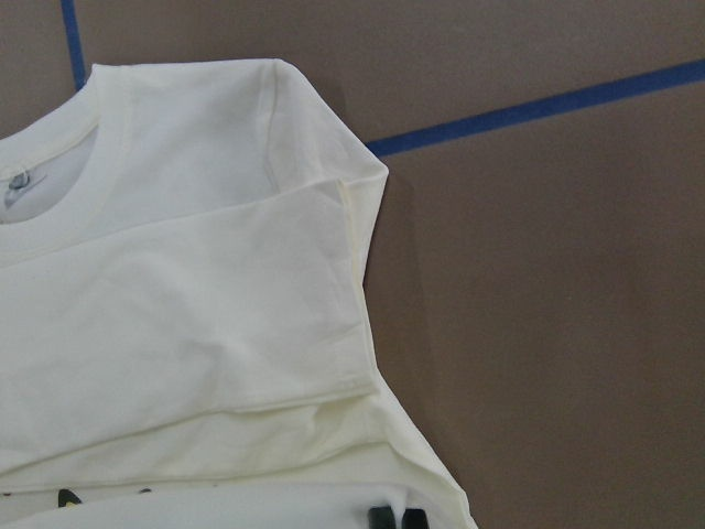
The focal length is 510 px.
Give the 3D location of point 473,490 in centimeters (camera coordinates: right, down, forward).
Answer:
(6.7, 12.8, 28.5)

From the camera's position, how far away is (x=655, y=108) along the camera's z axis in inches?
10.25

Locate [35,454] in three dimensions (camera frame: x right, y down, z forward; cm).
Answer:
(-22.1, 13.3, 35.2)

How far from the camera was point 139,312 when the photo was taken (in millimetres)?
331

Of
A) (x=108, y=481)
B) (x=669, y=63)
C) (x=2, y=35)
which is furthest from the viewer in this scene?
(x=2, y=35)

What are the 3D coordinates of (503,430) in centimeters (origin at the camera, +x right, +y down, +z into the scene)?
(8.3, 9.2, 28.1)

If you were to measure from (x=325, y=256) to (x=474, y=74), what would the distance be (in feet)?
0.432

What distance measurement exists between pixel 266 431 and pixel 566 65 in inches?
10.62

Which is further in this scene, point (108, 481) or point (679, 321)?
point (108, 481)

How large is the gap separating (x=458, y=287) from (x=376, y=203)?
67mm

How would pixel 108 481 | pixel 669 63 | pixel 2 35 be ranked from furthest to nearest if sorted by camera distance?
pixel 2 35 > pixel 108 481 > pixel 669 63

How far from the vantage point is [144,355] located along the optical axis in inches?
13.01

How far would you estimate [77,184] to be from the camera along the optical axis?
1.129 feet

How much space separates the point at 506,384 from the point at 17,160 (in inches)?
14.06

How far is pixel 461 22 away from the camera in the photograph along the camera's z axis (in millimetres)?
284

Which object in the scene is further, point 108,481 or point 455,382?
point 108,481

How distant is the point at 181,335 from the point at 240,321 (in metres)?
0.043

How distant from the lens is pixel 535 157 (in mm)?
275

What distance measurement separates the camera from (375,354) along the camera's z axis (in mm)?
298

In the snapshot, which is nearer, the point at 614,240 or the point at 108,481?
the point at 614,240

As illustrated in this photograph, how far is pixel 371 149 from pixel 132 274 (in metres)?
0.175

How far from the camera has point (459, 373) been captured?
28.6 centimetres

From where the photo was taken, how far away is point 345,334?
297 millimetres
